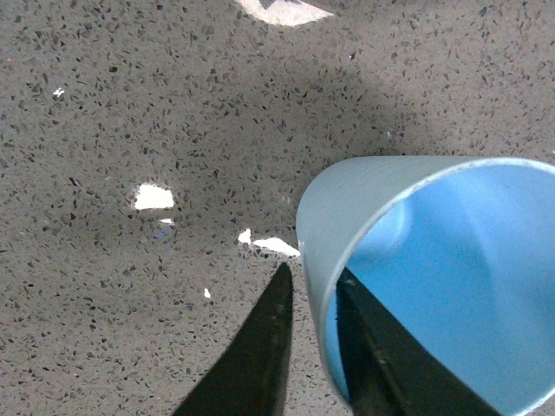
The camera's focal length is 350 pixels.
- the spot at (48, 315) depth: 14.2 cm.
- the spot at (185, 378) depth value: 16.1 cm.
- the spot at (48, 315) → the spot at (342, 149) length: 14.2 cm.
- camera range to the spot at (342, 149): 15.2 cm.
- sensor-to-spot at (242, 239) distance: 15.2 cm.
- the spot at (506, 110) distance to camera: 16.5 cm.
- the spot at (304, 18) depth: 13.7 cm.
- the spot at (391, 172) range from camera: 8.6 cm.
